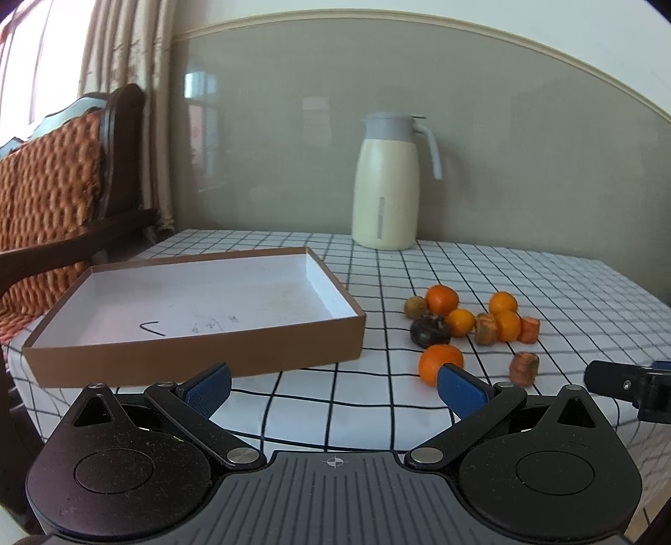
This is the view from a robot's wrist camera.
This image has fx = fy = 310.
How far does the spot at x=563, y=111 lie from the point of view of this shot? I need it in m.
0.571 m

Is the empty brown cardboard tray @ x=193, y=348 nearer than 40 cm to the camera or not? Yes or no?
Yes

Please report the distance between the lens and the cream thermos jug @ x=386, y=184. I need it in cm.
56.8 cm

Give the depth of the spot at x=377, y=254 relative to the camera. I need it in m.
0.637 m

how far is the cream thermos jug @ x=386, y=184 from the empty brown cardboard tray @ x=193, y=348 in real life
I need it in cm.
46.7 cm

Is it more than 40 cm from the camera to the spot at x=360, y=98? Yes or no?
Yes

